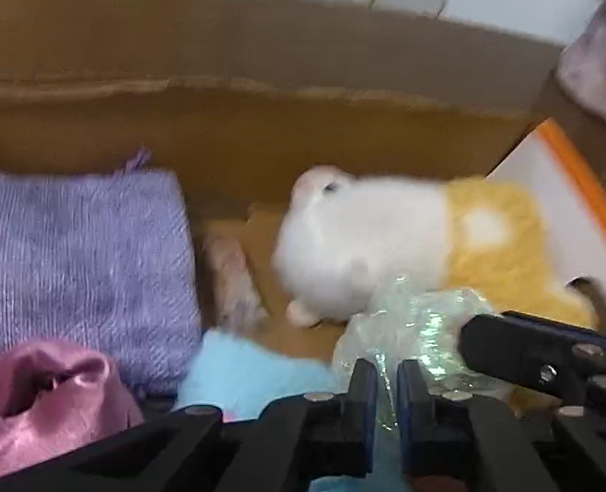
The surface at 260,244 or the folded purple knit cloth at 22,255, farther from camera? the surface at 260,244
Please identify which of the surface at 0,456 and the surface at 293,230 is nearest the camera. the surface at 0,456
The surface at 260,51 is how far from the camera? approx. 33.8 centimeters
